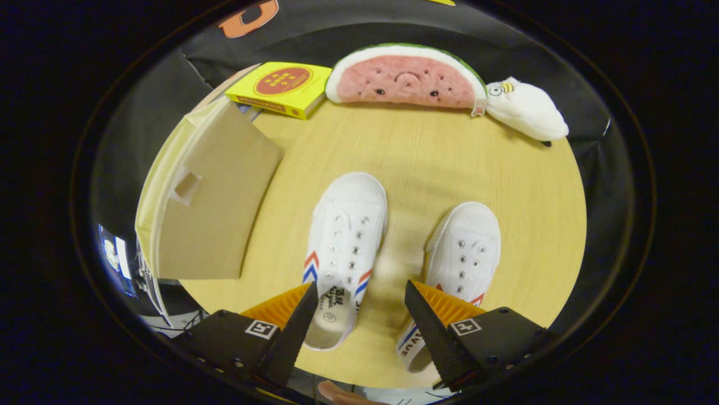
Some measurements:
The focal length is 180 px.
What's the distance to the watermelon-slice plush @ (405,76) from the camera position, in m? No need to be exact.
0.20 meters.

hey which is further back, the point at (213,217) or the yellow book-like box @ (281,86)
The yellow book-like box @ (281,86).

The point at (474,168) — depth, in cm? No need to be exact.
23 centimeters.

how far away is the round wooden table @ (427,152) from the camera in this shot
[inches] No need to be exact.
10 inches.

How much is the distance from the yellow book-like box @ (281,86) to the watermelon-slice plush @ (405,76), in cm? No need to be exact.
26 centimeters.

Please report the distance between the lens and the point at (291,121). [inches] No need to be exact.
12 inches.

